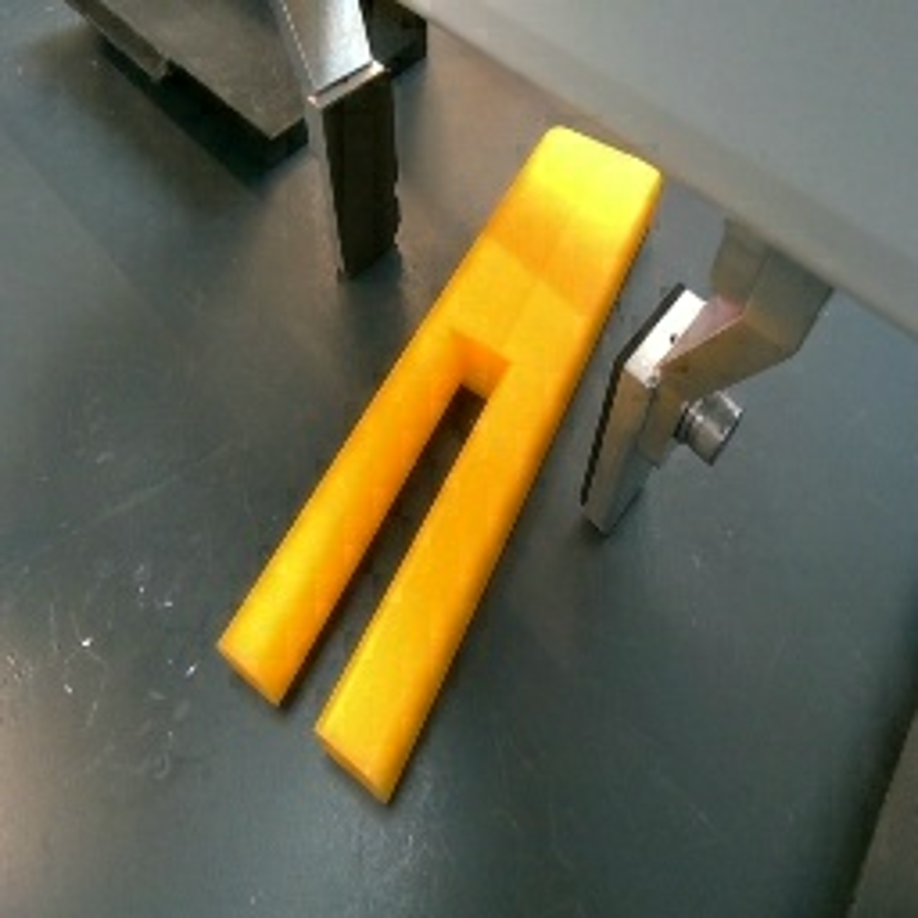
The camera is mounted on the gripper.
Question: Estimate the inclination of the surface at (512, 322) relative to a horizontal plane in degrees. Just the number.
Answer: 0

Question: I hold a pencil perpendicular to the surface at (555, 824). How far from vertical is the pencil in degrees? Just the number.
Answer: 0

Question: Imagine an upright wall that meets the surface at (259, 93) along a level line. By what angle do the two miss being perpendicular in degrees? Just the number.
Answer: 0

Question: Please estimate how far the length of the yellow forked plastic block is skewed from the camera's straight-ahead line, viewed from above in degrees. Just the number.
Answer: 29

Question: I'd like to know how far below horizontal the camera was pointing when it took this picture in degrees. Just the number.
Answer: 56

